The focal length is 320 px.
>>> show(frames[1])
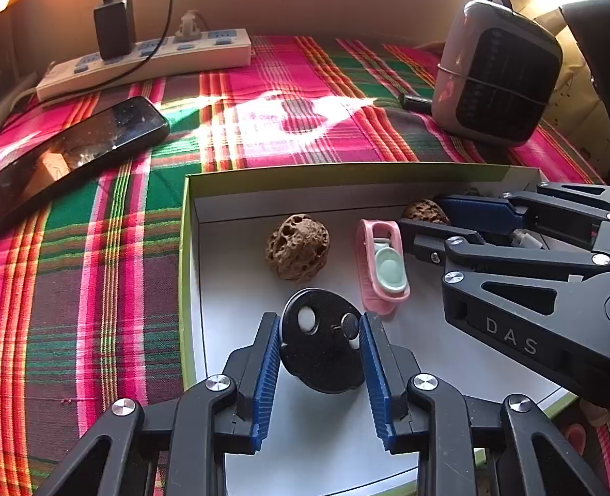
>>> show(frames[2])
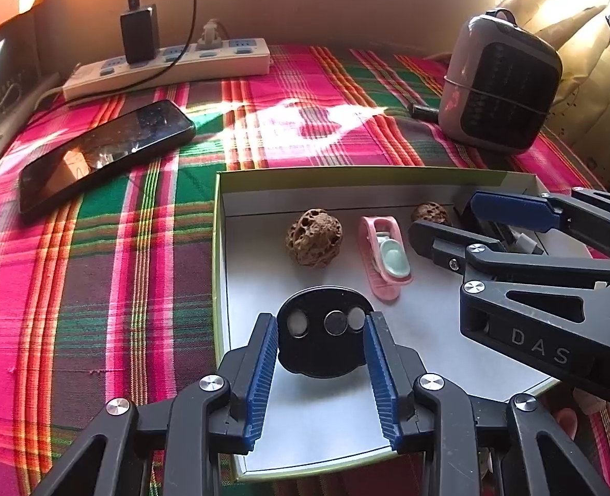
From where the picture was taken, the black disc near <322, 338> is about 5.1 in away.
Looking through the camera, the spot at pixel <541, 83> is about 8.0 in away.
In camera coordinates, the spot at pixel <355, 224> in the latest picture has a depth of 7.6 in.
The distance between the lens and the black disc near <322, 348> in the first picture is 4.3 in.
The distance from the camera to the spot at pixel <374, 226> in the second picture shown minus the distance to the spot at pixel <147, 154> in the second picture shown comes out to -1.6 in.
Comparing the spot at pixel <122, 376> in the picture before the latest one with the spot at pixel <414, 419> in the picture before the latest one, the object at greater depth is the spot at pixel <122, 376> in the picture before the latest one.
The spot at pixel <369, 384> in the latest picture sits 5.4 in from the camera.
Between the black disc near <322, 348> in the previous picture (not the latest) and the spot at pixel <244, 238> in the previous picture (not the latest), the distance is 3.0 in.
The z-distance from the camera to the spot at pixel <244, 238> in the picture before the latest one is 6.4 in.
